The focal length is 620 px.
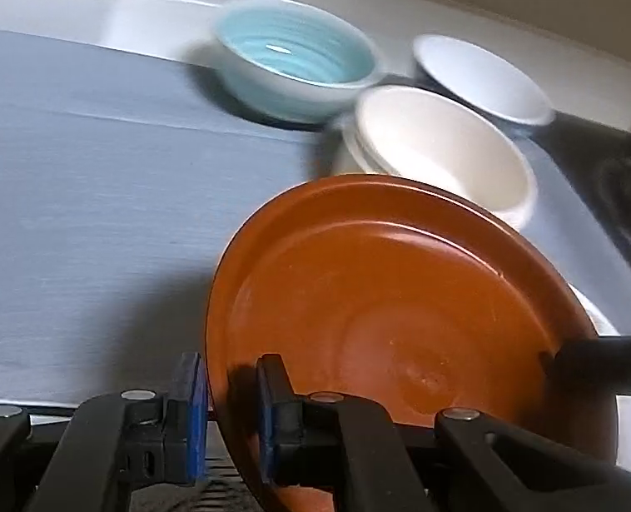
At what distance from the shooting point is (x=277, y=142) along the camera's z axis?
398 millimetres

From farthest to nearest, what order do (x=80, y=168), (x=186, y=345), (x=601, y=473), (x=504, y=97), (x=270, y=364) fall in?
(x=504, y=97) > (x=80, y=168) > (x=186, y=345) > (x=270, y=364) > (x=601, y=473)

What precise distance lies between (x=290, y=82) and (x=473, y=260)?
0.198 m

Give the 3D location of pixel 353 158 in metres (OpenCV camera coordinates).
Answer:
(0.022, -0.054, 0.346)

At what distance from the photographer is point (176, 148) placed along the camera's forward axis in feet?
1.182

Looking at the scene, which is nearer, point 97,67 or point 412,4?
point 97,67

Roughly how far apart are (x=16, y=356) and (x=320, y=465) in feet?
0.568

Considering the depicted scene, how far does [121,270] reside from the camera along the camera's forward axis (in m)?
0.283

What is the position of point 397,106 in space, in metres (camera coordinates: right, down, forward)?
(0.055, -0.096, 0.393)

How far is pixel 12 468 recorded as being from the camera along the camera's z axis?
0.256 feet

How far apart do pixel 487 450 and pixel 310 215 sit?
0.125 m

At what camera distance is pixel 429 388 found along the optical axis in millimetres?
192

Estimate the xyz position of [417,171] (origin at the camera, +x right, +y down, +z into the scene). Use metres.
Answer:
(0.070, -0.057, 0.417)

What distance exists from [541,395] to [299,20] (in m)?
0.345

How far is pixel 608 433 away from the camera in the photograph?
18.9 cm

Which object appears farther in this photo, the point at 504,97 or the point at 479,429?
the point at 504,97

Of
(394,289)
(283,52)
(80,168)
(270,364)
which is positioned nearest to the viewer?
(270,364)

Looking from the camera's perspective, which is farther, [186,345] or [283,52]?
[283,52]

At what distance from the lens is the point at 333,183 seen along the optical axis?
0.668ft

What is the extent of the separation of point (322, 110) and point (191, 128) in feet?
0.283

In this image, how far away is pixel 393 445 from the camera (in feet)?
0.296

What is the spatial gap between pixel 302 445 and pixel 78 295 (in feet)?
0.620

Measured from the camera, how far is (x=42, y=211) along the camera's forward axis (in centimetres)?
28.8
